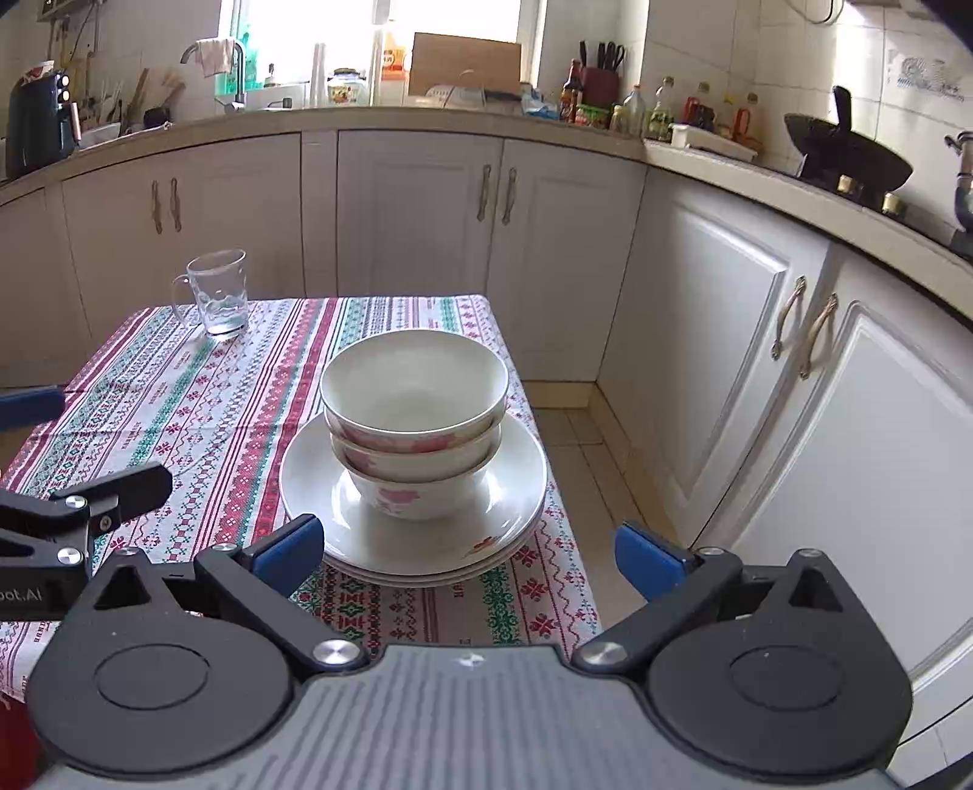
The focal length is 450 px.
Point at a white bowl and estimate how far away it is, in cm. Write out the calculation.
Pixel: (400, 467)
Opposite edges: (346, 459), (489, 449)
Size in the image = √((489 − 346)² + (459 − 449)²) = 143 px
True size ≈ 8.1 cm
Depth = focal length × true size / size in the image = 450 × 8.1 / 143 = 25.5 cm
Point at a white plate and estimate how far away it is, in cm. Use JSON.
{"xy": [366, 538], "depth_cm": 28.6}
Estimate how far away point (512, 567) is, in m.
0.295
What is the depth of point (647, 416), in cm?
106.9
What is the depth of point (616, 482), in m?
1.185
